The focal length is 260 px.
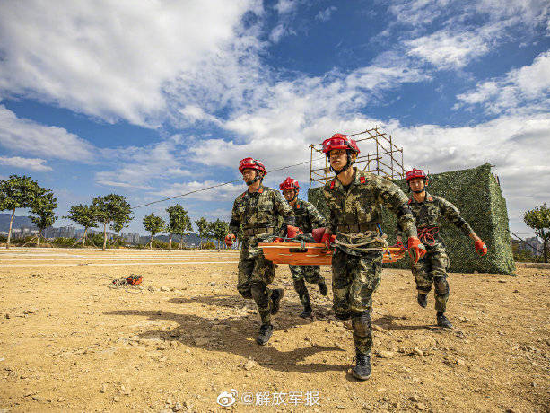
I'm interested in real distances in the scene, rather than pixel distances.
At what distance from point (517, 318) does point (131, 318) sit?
6972 mm

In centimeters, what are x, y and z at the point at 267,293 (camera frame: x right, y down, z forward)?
(-12, 136, 414)

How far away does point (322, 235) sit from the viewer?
4.04 meters

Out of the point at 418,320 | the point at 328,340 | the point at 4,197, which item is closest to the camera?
the point at 328,340

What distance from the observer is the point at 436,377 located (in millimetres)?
2898

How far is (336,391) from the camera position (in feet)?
8.69

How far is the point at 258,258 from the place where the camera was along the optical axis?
410 cm

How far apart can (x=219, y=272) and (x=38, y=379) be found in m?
8.90

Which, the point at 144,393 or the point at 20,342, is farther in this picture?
the point at 20,342

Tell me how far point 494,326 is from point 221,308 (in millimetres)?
4973

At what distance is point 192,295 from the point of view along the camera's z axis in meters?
6.66

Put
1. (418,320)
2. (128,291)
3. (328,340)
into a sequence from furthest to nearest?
(128,291) → (418,320) → (328,340)

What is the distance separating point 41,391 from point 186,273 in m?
8.54

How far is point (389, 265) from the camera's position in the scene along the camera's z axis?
13860 millimetres

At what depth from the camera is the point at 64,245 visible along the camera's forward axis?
109 feet

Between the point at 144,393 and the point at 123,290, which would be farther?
the point at 123,290

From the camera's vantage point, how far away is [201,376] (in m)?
2.85

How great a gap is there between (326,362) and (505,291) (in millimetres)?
6915

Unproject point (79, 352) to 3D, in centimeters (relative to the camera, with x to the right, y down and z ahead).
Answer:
(-238, 177, 315)

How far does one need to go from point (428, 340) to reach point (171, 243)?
44426 mm

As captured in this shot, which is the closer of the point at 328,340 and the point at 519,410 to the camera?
the point at 519,410

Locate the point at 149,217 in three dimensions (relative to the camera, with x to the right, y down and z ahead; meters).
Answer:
(-18.47, 1.69, 38.40)

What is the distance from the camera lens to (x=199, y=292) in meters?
7.13
